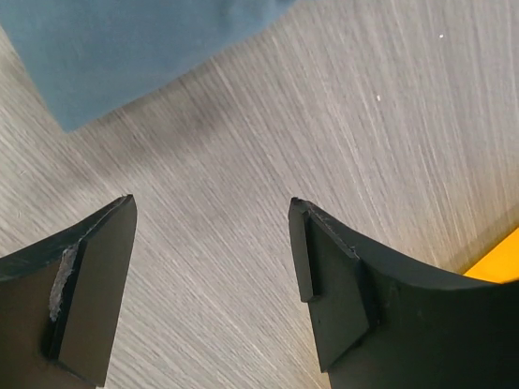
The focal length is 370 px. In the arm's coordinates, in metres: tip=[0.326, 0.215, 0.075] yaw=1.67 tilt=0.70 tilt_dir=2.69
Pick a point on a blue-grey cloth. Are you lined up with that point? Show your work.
Blue-grey cloth: pixel (105, 19)
Spot straight below the gripper: (171, 167)
Gap right in the picture ≈ -0.031 m
Gap up in the picture ≈ 0.074 m
Picture right, in the arm's axes = (cos(yaw), sin(yaw)) = (cos(1.67), sin(1.67)) = (-0.099, 0.995)
Picture up, in the arm's axes = (-sin(yaw), cos(yaw)) = (-0.995, -0.099)
Move = gap right × picture right + gap up × picture up = -0.031 × (-0.099, 0.995) + 0.074 × (-0.995, -0.099) = (-0.071, -0.038) m
Goal = tip + move = (0.326, 0.215) + (-0.071, -0.038) = (0.255, 0.177) m
Distance to move = √((-0.071)² + (-0.038)²) = 0.081 m
Lined up (within 0.02 m)? 0.081 ≥ 0.02, so no
